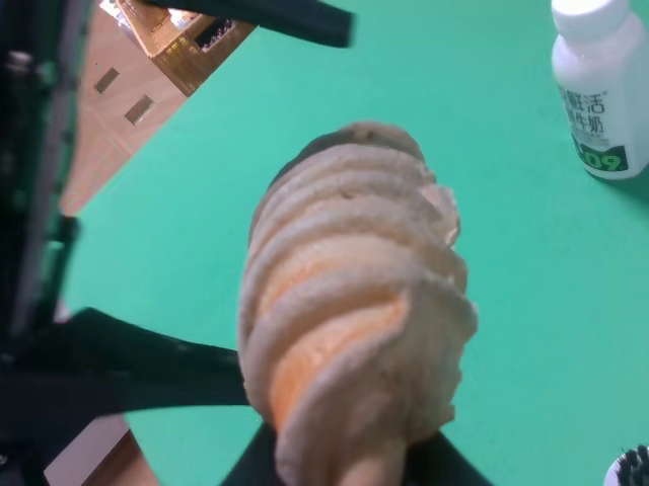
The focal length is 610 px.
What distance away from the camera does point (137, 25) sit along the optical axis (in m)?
1.55

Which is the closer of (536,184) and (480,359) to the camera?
(480,359)

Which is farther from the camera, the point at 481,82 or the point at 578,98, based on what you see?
the point at 481,82

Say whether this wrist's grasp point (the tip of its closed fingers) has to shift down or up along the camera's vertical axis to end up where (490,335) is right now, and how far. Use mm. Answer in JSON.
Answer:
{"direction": "down", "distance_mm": 32}

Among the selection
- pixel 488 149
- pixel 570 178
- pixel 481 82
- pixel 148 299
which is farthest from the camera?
pixel 148 299

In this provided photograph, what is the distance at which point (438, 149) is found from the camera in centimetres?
56.4

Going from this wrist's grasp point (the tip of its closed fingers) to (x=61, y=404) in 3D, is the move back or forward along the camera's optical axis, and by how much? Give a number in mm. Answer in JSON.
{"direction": "forward", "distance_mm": 38}

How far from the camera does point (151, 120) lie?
2.66 meters

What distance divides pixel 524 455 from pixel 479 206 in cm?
20.4

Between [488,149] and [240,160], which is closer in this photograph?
[488,149]

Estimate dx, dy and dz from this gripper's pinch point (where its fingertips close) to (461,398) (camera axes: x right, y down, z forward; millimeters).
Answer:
(92, 74, 307)

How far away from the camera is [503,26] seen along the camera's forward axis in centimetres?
61.2

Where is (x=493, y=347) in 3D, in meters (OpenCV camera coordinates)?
(0.121, 0.071, 0.434)

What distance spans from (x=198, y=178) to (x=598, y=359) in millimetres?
486

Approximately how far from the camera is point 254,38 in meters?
0.84

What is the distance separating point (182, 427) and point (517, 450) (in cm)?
28.2

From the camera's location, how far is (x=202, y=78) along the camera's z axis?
1.43 metres

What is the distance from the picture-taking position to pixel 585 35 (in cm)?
36.7

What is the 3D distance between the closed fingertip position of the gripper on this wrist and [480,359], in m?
0.34

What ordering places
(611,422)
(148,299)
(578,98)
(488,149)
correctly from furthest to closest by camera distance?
1. (148,299)
2. (488,149)
3. (578,98)
4. (611,422)

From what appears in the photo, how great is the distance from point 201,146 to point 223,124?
3.9 centimetres

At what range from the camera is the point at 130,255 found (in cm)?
70.3

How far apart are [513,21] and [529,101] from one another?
11.5cm

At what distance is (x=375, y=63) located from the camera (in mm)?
680

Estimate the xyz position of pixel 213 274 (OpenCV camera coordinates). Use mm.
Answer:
(-110, 27, 618)

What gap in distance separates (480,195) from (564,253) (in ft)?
0.30

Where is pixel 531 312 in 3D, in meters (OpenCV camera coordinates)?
(0.148, 0.046, 0.435)
